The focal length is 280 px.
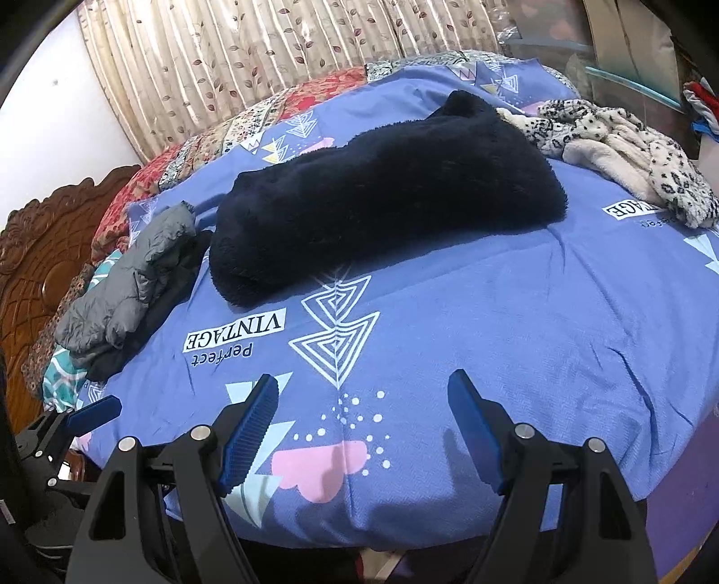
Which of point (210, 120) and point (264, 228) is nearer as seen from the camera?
point (264, 228)

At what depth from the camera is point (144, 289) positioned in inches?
15.49

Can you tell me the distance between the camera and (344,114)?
1.759ft

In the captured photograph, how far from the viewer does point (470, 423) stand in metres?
0.09

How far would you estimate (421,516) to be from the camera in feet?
0.46

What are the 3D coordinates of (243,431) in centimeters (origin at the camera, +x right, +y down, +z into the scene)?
(-3.8, 4.1, 7.7)

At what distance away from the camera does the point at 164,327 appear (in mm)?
386

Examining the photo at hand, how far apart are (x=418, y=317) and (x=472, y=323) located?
0.161ft

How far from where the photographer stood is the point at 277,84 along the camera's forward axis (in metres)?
0.93

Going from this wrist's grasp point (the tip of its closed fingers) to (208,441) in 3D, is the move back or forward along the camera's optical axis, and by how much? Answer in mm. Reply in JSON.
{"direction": "back", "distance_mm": 63}

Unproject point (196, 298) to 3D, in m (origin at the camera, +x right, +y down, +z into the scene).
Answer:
(-0.267, -0.011, 0.389)

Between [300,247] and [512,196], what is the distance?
0.779 ft

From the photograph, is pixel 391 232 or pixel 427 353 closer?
pixel 427 353

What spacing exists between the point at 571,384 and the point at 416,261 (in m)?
0.20

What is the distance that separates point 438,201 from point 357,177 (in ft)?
0.29

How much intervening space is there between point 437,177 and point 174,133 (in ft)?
5.03

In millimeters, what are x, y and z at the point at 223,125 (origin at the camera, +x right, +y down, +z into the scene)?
(-431, -563, 647)

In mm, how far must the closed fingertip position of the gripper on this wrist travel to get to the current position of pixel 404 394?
85

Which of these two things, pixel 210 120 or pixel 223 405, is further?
pixel 210 120

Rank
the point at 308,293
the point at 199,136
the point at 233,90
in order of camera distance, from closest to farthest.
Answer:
the point at 308,293, the point at 199,136, the point at 233,90

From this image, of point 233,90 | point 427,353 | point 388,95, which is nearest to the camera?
point 427,353

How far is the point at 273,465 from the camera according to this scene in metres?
0.19

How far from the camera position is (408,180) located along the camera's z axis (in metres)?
0.26

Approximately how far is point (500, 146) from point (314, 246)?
0.24m

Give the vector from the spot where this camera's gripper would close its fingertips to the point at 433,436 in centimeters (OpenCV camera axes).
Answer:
(4.9, 5.5, 4.3)

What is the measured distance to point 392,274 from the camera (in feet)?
0.96

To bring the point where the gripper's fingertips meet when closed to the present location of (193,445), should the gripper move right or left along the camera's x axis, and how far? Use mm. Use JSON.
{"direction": "left", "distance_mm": 51}
